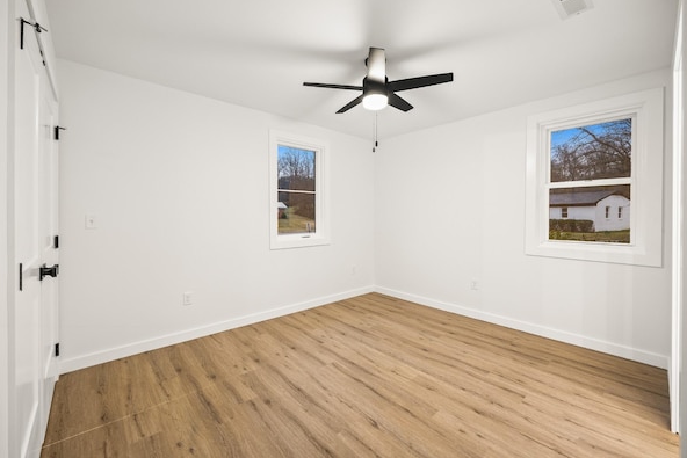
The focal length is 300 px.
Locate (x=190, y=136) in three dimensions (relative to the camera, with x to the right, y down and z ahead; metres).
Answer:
(-1.58, -0.96, 3.01)

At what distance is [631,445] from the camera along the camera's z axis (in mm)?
1763

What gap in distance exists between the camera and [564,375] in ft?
8.22

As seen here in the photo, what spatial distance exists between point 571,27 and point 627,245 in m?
2.07

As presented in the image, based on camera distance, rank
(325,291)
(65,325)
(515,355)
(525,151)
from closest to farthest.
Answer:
(65,325)
(515,355)
(525,151)
(325,291)

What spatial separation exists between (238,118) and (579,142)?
12.1 feet

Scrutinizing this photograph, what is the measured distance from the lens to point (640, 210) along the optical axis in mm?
2757

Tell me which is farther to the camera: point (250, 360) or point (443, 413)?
point (250, 360)

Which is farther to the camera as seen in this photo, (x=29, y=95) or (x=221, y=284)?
(x=221, y=284)

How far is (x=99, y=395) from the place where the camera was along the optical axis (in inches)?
81.9

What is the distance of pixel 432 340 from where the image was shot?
314cm

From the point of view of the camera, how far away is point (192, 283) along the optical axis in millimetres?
3064

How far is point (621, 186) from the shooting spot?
2939 millimetres

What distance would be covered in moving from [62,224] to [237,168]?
161cm

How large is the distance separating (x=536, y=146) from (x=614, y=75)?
2.67 ft

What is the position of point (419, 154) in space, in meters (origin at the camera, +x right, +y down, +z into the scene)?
(1.10, -1.08, 4.35)

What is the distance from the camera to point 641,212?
275 cm

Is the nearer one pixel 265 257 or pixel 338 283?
pixel 265 257

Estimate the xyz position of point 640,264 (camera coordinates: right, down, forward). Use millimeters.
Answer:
(2630, 318, 2731)

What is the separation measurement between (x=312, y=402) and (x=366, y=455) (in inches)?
21.7

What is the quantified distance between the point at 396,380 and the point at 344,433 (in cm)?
70

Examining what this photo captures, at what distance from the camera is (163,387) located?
2209mm

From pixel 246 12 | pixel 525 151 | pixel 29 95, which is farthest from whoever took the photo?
pixel 525 151
